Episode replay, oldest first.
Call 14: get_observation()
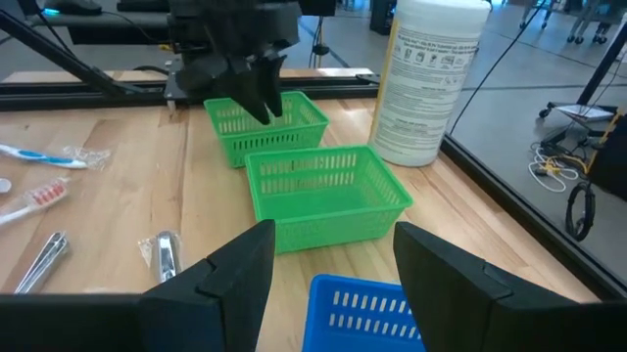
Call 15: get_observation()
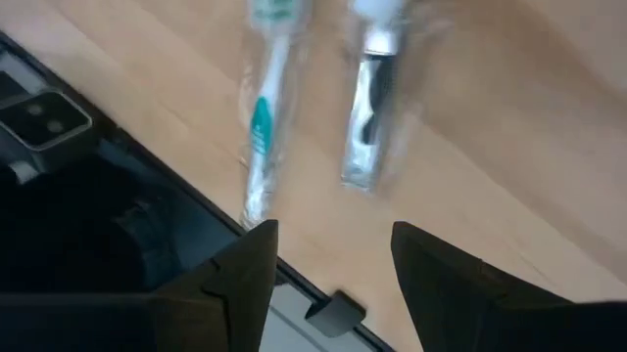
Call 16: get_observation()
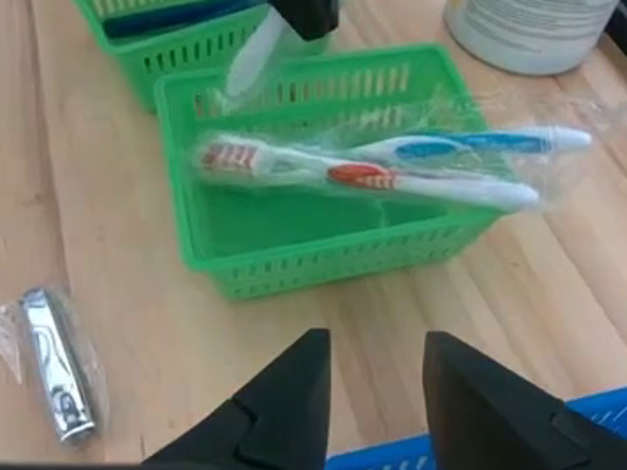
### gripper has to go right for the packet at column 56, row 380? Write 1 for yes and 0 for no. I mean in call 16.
0

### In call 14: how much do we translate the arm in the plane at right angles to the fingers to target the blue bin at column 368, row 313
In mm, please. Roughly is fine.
32 right, 125 down

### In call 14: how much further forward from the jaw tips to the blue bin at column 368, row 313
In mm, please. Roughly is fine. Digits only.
93

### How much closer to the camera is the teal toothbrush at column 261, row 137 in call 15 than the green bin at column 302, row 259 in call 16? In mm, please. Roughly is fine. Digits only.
80

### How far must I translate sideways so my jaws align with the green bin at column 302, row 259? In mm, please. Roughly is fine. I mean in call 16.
24 left

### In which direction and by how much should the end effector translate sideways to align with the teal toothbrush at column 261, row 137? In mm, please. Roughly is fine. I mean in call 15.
36 left

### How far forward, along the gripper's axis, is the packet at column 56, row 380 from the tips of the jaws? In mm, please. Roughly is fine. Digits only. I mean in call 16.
113

